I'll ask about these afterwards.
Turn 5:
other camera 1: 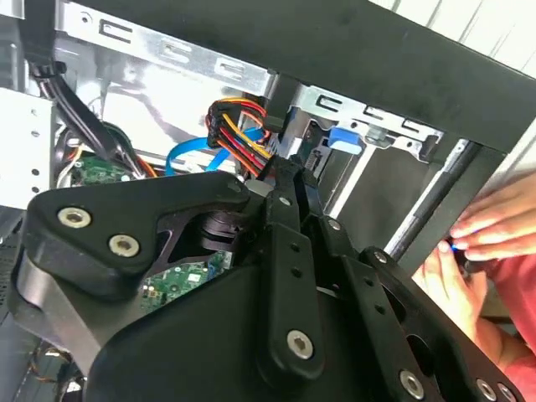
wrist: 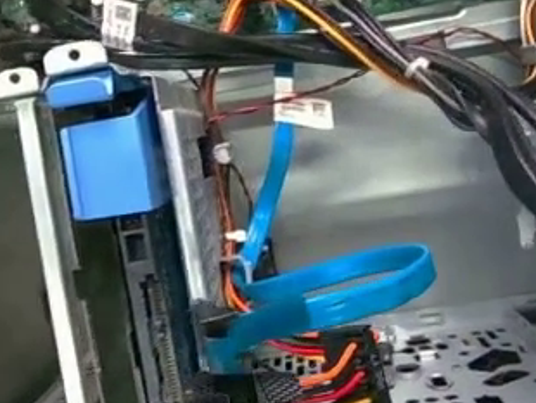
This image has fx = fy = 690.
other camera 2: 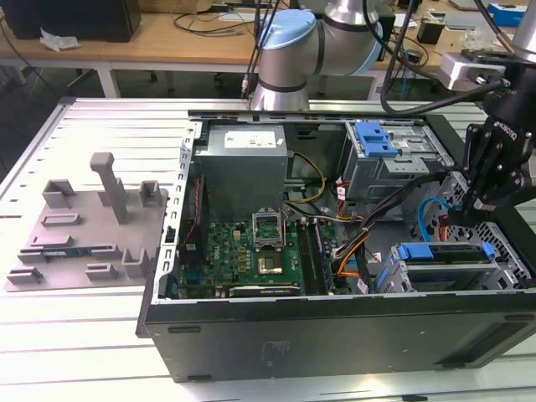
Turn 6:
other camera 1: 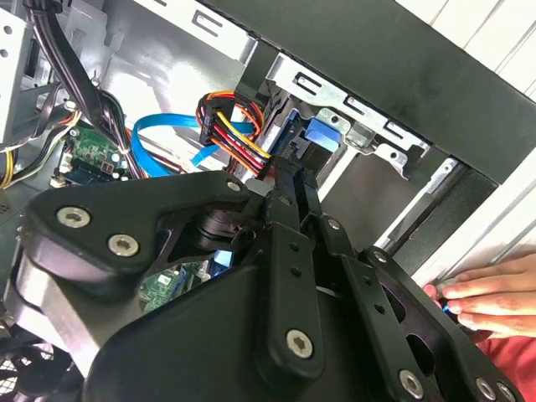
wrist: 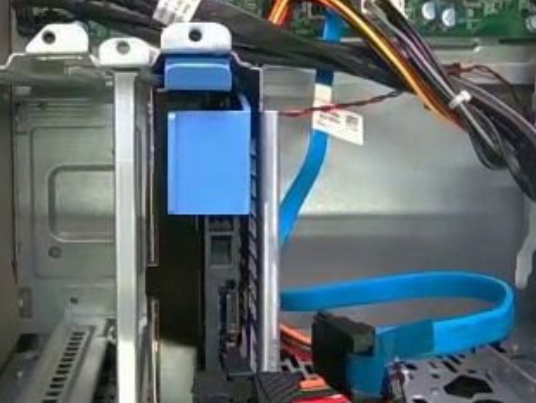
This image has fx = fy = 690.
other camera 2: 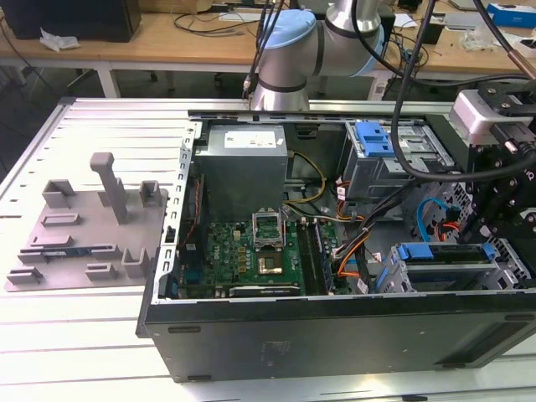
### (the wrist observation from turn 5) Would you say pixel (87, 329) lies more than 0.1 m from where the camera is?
Yes.

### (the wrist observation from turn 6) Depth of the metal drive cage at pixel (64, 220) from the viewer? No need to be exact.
About 0.32 m.

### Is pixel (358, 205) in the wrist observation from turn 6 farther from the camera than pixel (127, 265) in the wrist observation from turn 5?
Yes.

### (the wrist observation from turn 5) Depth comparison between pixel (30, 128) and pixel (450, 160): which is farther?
Pixel (450, 160).

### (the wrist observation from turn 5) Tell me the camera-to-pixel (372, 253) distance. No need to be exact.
About 0.22 m.

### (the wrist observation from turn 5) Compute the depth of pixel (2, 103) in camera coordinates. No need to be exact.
About 0.19 m.

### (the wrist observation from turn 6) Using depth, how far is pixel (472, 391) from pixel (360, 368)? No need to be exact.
About 0.14 m.

